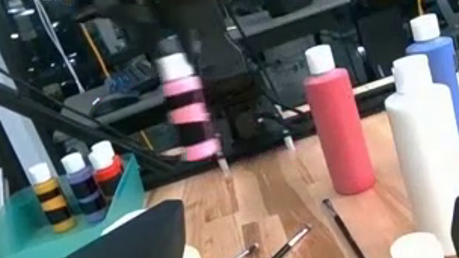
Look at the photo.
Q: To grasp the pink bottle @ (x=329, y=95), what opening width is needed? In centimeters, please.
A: 4.6 cm.
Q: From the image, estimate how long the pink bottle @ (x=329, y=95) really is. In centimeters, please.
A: 16.5 cm.
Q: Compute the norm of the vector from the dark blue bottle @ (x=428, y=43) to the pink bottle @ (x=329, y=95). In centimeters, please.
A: 11.9 cm.
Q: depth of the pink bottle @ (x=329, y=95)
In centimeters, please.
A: 51.5 cm.
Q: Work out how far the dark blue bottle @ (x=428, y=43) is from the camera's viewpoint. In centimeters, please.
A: 51.7 cm.
